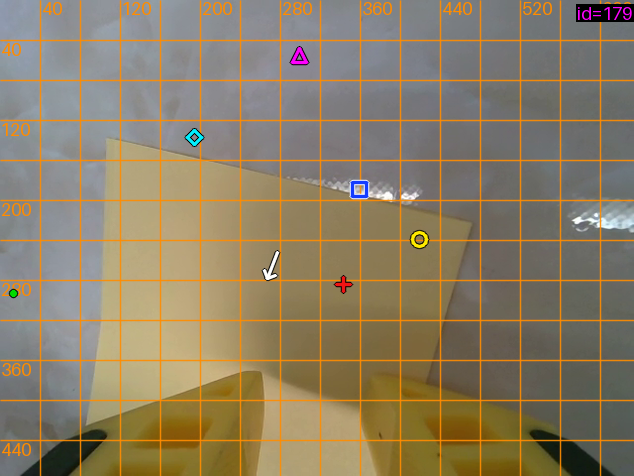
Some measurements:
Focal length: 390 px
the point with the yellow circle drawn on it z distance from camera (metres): 0.080
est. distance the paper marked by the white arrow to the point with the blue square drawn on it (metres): 0.031
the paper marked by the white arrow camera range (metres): 0.094
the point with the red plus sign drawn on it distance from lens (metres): 0.087
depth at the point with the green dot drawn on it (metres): 0.130
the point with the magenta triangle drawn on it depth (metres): 0.081
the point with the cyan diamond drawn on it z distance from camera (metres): 0.094
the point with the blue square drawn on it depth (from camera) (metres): 0.082
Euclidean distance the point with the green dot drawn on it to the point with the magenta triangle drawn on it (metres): 0.124
